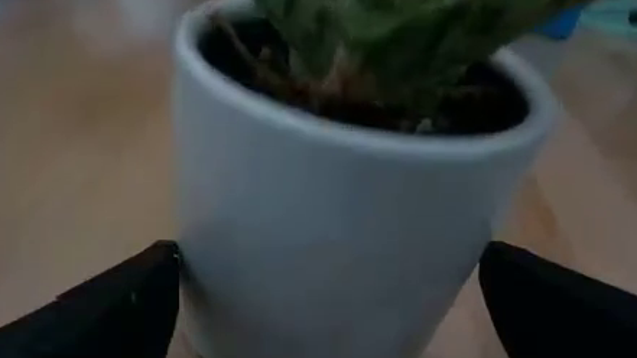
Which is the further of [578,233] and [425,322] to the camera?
[578,233]

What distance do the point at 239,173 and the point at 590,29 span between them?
504mm

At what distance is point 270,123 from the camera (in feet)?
0.22

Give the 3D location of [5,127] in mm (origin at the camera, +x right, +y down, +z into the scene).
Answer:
(-128, -21, 181)

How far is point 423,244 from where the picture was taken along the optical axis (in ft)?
0.26

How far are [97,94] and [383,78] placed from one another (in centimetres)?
18.1

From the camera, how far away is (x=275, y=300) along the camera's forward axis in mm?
87

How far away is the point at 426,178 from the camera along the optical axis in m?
0.07

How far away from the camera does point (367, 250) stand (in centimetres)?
7.6

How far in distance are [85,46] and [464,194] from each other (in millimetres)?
252

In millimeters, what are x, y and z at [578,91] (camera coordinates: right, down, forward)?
(180, -61, 336)

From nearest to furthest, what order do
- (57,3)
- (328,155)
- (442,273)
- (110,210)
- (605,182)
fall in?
1. (328,155)
2. (442,273)
3. (110,210)
4. (605,182)
5. (57,3)

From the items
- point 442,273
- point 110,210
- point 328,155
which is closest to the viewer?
point 328,155

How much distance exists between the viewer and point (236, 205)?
0.08 m

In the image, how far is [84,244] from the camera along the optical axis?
0.14 metres

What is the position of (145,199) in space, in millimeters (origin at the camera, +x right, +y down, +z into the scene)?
(-62, 8, 163)

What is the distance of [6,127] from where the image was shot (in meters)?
0.18

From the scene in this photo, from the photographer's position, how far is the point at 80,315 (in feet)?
0.22

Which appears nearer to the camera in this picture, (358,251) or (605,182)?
(358,251)

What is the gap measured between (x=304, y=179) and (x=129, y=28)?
0.878ft

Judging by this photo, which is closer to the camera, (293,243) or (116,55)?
(293,243)

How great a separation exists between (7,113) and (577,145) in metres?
0.28

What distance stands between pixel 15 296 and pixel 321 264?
95 millimetres
